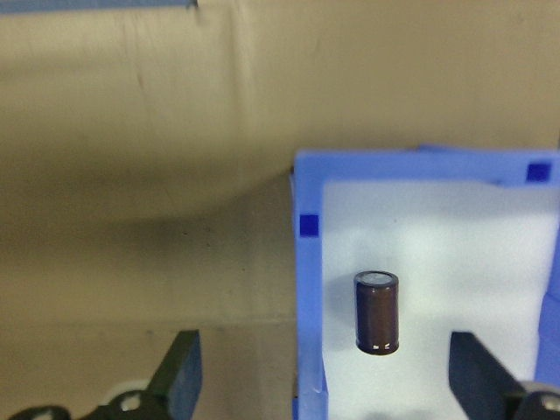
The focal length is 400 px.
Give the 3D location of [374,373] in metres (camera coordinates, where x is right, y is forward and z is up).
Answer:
(0.072, 0.320, -0.129)

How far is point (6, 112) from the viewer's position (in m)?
0.273

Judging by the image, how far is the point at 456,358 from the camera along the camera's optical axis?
0.439 feet

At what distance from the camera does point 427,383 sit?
325mm

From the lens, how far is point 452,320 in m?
0.311

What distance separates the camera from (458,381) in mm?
133

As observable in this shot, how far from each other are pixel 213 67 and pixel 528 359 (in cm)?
32.2

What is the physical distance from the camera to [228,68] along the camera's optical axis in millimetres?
270

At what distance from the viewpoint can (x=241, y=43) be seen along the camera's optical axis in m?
0.268

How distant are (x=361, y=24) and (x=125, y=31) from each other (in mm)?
155

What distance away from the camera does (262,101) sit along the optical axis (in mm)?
274

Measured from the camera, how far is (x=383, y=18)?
267 millimetres

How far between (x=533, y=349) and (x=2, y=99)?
42.7 centimetres

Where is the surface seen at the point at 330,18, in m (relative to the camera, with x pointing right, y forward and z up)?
(0.031, 0.266, 0.126)

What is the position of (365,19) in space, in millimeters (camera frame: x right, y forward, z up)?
(54, 267, 126)
